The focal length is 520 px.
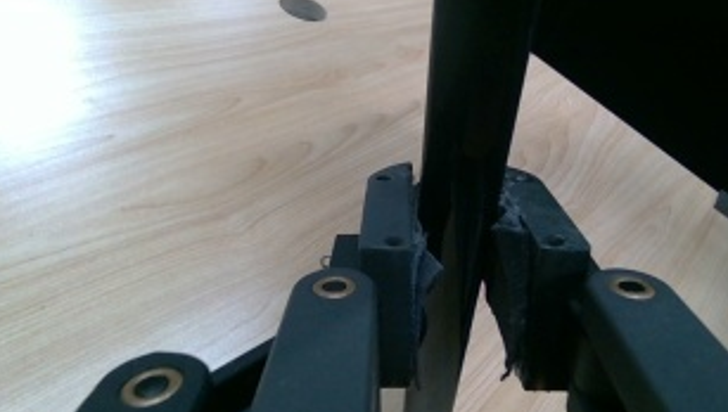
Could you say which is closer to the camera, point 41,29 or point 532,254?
point 532,254

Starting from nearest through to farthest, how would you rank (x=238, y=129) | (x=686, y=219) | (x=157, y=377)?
(x=157, y=377) < (x=238, y=129) < (x=686, y=219)

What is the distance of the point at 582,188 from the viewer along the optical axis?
1.511ft

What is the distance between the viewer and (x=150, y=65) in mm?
392

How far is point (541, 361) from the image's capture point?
0.083 m

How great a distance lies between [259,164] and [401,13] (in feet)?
1.062

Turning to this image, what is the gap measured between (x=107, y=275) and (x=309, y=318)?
238 millimetres

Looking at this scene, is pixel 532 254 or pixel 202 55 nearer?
pixel 532 254

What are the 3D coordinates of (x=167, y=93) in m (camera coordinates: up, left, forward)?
(0.081, 0.141, 0.376)

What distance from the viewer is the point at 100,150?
1.062 ft

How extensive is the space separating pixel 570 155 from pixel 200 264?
365 mm

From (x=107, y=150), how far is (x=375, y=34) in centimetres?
30.6

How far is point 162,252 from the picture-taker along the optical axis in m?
0.289

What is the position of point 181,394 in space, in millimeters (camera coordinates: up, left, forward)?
(-21, 20, 59)

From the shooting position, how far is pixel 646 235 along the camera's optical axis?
441 mm

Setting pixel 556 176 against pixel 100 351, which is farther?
pixel 556 176

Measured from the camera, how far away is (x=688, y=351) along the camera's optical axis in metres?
0.058

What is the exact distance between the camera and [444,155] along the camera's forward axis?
8.6 centimetres

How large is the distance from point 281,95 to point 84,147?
0.150 m

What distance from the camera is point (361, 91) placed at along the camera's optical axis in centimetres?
45.4

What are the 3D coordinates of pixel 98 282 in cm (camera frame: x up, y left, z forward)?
(-3.9, 13.3, 26.7)

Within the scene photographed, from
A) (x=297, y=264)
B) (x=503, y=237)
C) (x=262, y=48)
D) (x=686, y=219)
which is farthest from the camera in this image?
(x=686, y=219)

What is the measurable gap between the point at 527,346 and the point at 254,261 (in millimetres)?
237
